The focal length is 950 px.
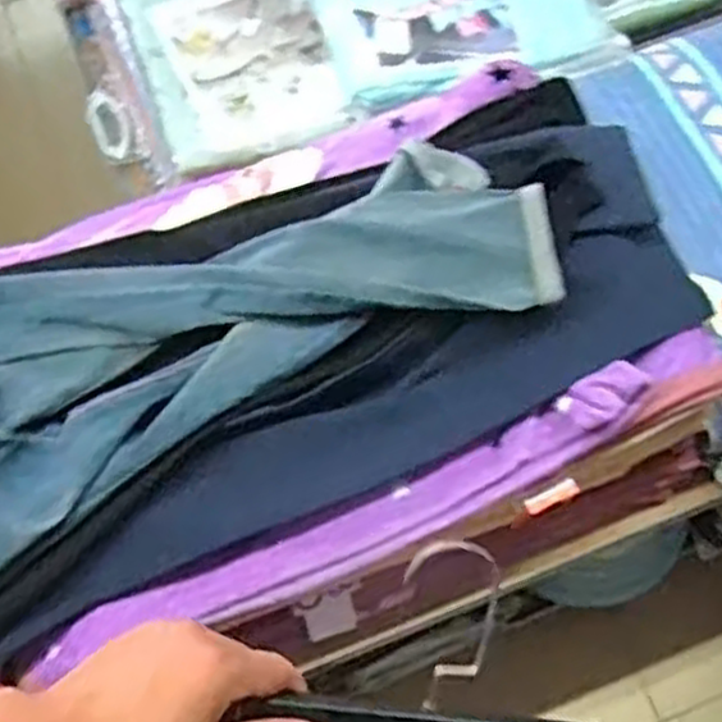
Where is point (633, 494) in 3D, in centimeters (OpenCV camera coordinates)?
(29.5, 14.5, 102.2)

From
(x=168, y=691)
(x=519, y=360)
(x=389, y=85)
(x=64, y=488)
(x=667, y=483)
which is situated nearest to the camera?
(x=168, y=691)

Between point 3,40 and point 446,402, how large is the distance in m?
1.584

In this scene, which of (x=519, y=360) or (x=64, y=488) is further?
(x=519, y=360)

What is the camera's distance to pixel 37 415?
34.98 inches

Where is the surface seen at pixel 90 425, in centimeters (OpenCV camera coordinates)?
(-23.1, 5.5, 82.7)

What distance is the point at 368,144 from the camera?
3.497 ft

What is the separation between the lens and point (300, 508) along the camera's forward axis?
2.874ft

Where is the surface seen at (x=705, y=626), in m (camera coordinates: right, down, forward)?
(0.525, 0.404, 1.431)

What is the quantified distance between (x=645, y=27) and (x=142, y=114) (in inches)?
26.04

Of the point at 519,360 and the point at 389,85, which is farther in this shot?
the point at 389,85

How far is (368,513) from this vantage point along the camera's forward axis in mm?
877

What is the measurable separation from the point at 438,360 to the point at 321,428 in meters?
0.131

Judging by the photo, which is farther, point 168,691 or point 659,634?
point 659,634

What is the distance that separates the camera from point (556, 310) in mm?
921

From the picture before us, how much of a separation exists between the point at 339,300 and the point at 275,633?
353 millimetres

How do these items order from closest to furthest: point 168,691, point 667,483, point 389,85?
point 168,691
point 667,483
point 389,85

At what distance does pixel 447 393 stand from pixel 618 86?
45.9cm

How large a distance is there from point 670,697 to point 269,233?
982mm

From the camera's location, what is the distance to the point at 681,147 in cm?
106.4

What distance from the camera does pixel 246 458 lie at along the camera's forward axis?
870 millimetres

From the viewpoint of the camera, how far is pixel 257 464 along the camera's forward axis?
2.858ft

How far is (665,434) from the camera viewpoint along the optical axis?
94.4cm
